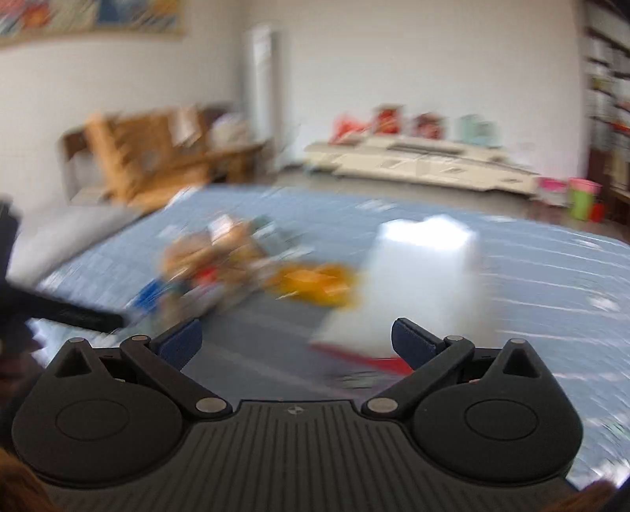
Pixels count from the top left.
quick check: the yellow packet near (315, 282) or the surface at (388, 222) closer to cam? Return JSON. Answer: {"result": "yellow packet near (315, 282)"}
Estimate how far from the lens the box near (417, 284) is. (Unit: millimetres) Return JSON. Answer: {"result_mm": 345}
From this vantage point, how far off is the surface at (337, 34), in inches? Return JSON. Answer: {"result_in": 82.0}
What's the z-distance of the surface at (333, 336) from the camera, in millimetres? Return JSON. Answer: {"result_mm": 277}
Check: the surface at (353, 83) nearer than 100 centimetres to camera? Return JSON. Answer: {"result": false}
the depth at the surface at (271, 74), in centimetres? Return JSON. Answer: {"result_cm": 245.5}
